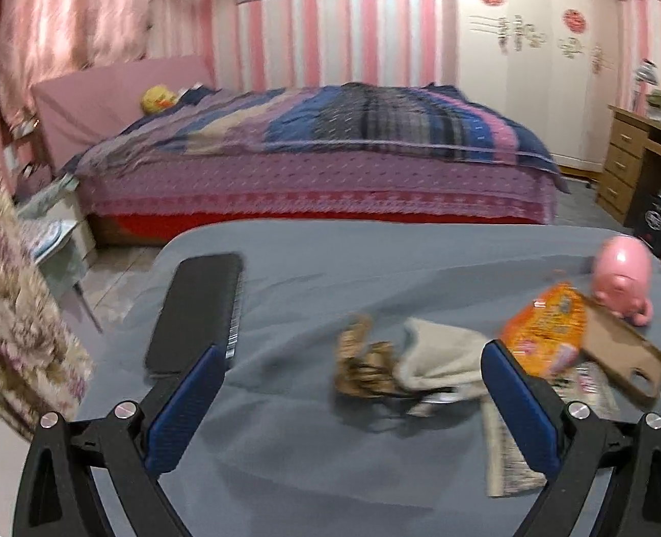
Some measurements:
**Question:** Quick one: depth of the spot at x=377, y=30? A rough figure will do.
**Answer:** Approximately 217cm.

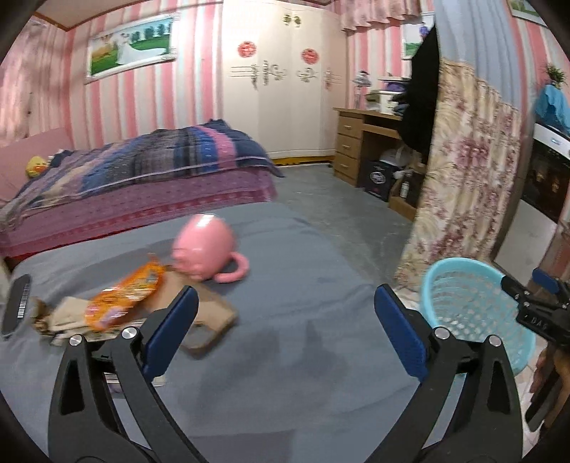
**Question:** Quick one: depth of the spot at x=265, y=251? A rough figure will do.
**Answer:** Approximately 34cm.

